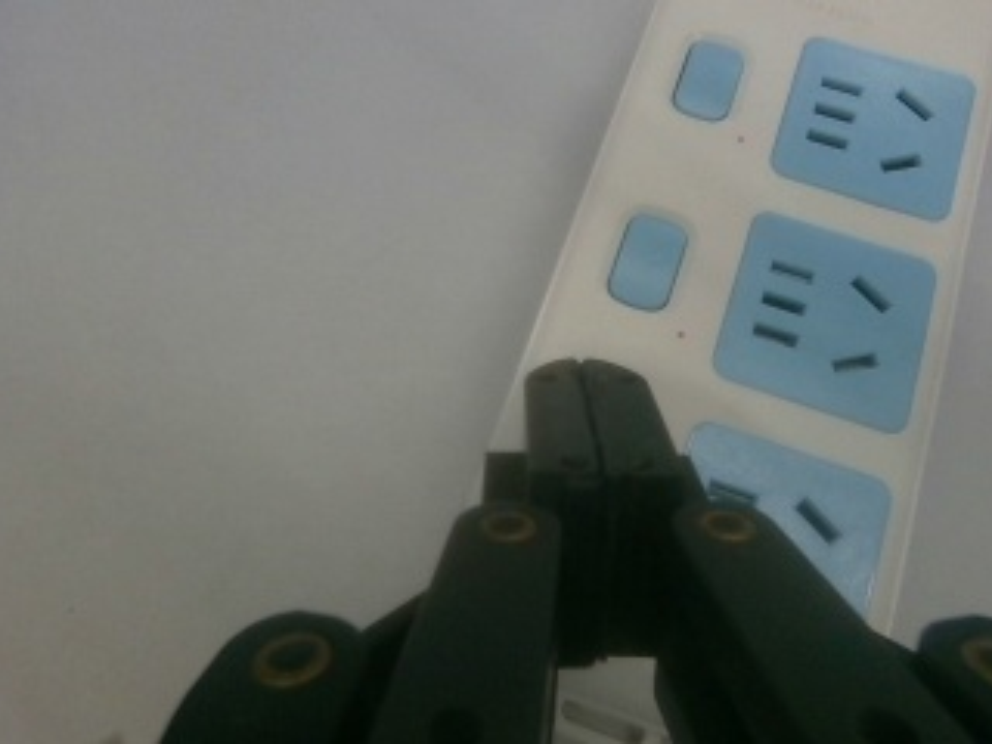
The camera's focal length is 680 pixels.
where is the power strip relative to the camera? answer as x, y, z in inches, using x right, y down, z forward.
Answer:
(1.7, -0.6, 4.8)
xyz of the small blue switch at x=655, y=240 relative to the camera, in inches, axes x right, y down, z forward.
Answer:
(1.0, -1.0, 4.9)
